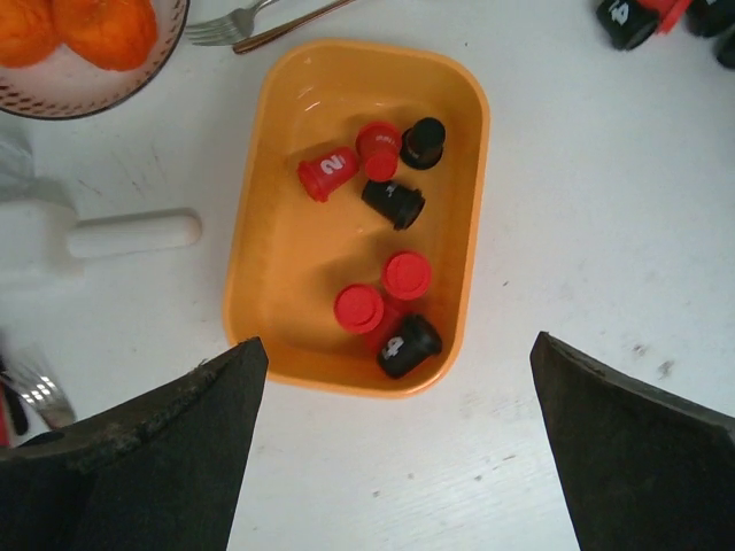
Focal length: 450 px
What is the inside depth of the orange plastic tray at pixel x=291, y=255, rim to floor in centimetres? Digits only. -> 6.3
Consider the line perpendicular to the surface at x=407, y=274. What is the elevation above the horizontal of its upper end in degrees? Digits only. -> 85
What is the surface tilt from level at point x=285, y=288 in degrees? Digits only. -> 2
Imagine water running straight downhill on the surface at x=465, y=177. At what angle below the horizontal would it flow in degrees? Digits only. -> 83
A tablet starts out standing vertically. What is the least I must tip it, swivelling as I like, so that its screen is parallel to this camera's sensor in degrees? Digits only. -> 86
